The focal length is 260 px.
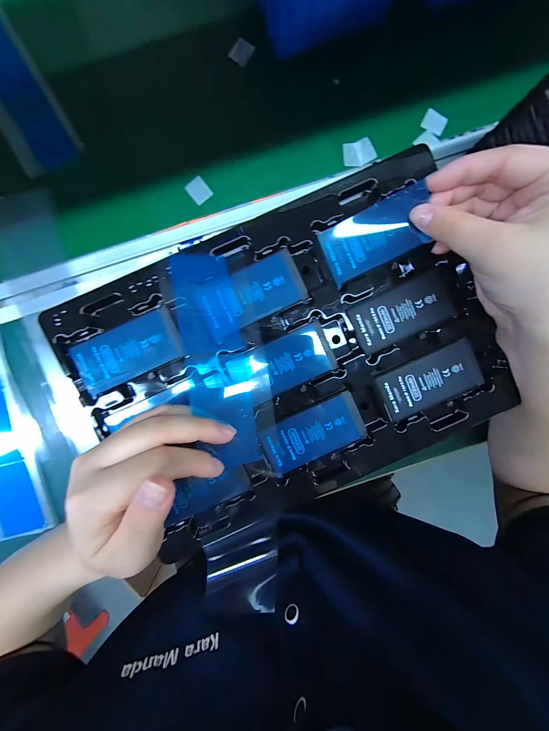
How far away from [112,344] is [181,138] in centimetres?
26.1

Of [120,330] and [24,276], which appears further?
[24,276]

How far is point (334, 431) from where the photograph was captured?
0.217 metres

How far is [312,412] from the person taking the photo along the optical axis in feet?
0.710

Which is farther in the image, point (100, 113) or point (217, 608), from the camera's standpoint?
point (100, 113)

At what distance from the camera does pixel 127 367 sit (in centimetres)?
20.6

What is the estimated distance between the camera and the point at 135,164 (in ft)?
0.940

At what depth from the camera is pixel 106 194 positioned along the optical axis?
0.284 meters

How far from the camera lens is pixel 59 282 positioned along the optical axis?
0.900 feet

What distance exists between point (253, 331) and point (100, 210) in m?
0.239

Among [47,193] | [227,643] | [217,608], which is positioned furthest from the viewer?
[47,193]

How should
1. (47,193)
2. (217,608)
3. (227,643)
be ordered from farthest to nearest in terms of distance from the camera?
(47,193) → (217,608) → (227,643)

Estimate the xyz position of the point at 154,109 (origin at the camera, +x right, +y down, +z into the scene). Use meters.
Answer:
(-0.130, -0.277, 0.276)

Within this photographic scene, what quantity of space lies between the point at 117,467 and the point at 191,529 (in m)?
0.110

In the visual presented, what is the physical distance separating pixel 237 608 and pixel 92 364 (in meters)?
0.234

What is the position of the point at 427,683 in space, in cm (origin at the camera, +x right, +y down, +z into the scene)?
(8.7, 18.1, 14.5)

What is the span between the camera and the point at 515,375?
0.674 feet

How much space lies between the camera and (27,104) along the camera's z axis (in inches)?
10.33

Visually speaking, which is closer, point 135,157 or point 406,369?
point 406,369

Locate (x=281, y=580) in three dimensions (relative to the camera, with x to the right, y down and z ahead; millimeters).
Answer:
(6, 186, 221)

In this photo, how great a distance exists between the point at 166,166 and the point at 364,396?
33.8cm

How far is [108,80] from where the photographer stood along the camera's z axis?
0.261 m
